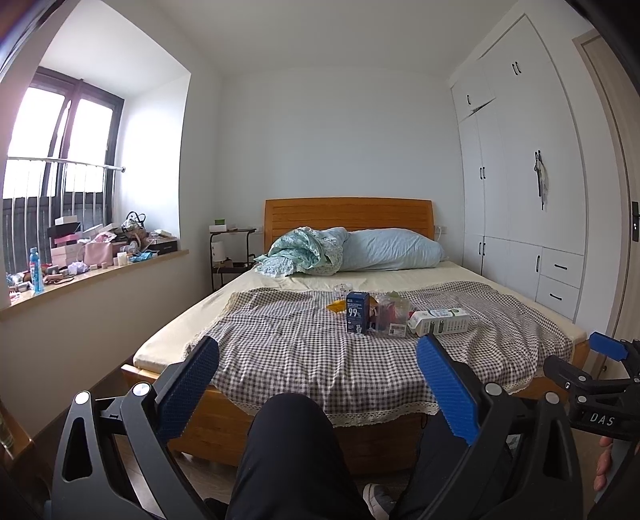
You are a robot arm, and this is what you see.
camera distance: the dark blue box at (357, 313) less than the crumpled quilt at (300, 252)? Reply YES or NO.
=> YES.
Guess how far the checked cloth at (304, 352) is from the lens. (in m) No need to be exact.
=> 0.7 meters, roughly.
Nearer to camera: the blue pillow at (392, 249), or point (344, 198)?
=> The blue pillow at (392, 249), it seems.
depth from camera for the yellow wrapper at (336, 307)
(in m) No need to be exact.
=> That's 0.9 meters.
